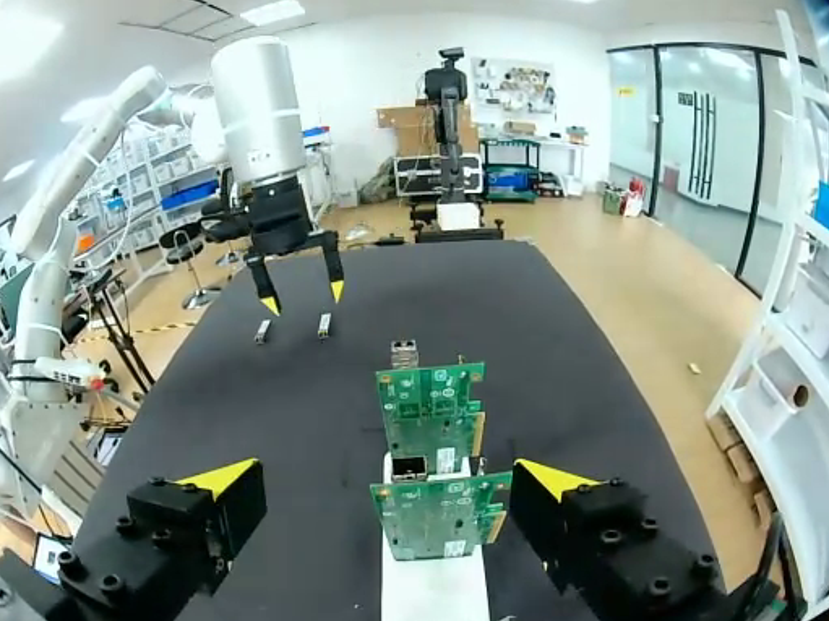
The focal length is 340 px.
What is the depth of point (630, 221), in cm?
294.1
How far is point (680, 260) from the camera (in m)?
2.198
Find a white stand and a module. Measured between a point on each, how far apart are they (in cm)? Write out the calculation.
White stand: at (427, 592), depth: about 20.8 cm
Module: at (430, 414), depth: about 22.0 cm
Gap in the image plane: about 14.1 cm
Depth gap = 22.0 - 20.8 = 1.2 cm
Distance = sqrt(gap in the image plane^2 + depth gap^2) = sqrt(14.1^2 + 1.2^2) = 14.2 cm
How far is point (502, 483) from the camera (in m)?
0.140
